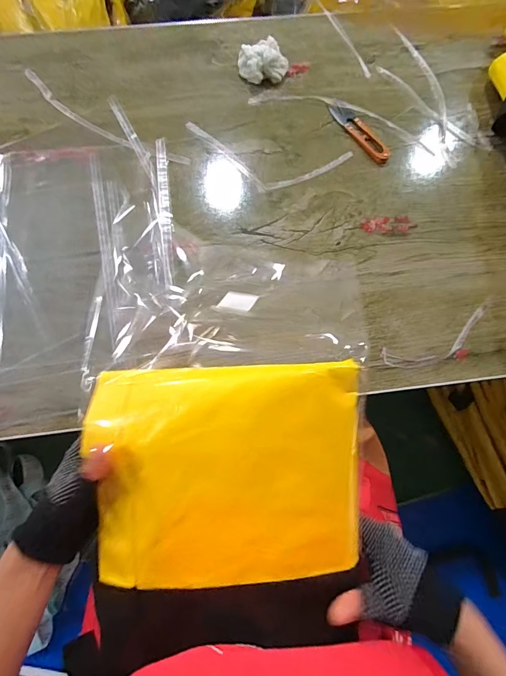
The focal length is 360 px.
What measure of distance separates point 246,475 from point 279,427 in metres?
0.05

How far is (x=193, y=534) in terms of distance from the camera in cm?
29.6

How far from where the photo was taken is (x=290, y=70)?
54.2cm

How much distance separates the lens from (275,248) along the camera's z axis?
0.47m

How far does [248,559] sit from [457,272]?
41.3cm

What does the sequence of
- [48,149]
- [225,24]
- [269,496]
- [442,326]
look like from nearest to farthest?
[269,496]
[442,326]
[48,149]
[225,24]

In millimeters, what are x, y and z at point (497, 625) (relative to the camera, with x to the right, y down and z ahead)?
(525, 617, 770)

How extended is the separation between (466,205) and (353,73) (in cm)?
26.3

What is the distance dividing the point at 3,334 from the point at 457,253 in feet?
1.92

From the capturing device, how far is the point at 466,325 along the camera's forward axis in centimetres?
44.8

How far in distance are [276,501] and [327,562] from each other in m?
0.07

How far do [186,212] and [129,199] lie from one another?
7.7cm

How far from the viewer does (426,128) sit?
1.678ft

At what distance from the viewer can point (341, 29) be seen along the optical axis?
558mm

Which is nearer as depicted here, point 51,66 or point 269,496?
point 269,496

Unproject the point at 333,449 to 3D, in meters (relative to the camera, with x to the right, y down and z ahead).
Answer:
(0.065, 0.090, 0.289)

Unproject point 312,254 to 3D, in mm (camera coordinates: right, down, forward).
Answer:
(77, -109, 466)

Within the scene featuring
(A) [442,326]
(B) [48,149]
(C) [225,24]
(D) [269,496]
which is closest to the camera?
(D) [269,496]

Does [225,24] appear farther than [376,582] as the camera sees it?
Yes

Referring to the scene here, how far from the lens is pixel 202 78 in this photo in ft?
1.73

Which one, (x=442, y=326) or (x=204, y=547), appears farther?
(x=442, y=326)

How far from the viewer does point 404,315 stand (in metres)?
0.45

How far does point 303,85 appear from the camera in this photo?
53.3 cm
